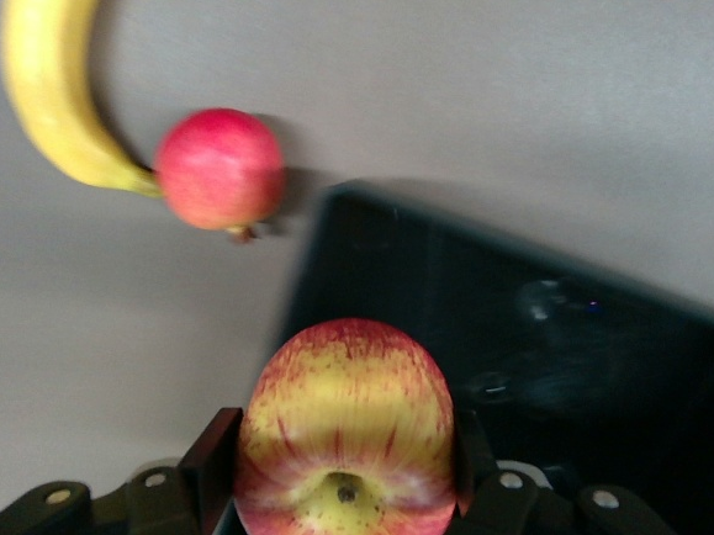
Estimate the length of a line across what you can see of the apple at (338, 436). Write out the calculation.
True span ≈ 6.1 cm
Endpoints: (239, 436), (453, 436)
Span in the image = 453 - 239 = 214 px
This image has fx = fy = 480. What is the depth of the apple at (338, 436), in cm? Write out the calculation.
Distance from the camera = focal length × true span / span in the image = 480 × 6.1 / 214 = 13.7 cm
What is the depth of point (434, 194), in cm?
35.5
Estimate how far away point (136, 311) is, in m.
0.39
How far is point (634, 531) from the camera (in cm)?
9.3
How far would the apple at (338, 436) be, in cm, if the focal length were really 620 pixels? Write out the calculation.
Distance from the camera = focal length × true span / span in the image = 620 × 6.1 / 214 = 17.7 cm
